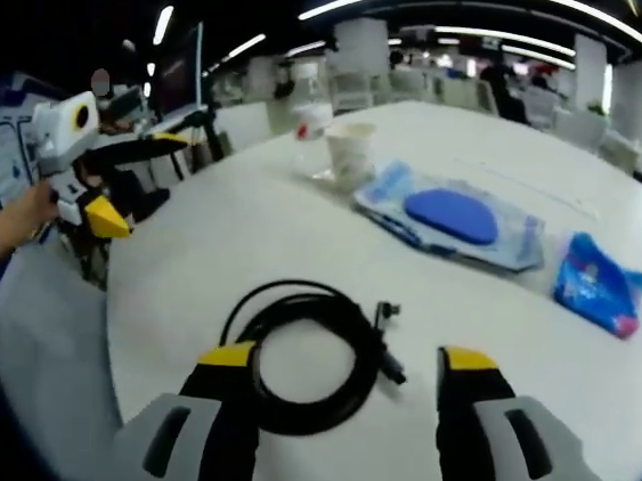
**Question:** From the camera, how far is the spot at pixel [538, 292]? A rough figure will do. Say it as you would aloud.
**Answer:** Fourteen centimetres

**Question:** which one is more distant the spot at pixel [414, 441] or the spot at pixel [281, 58]
**Answer:** The spot at pixel [281, 58]

**Question:** What's the depth of the spot at pixel [310, 356] in this frame? A rough figure will do. Say it as you would aloud.
**Answer:** Fifteen centimetres

**Question:** How much distance separates the camera from the spot at pixel [422, 243]? A rough figure will do. Say it as you would aloud.
**Answer:** Twenty-one centimetres

**Question:** Distance of the spot at pixel [454, 220] from the lens? A rough figure will do. Say it as you would aloud.
**Answer:** Twenty-two centimetres

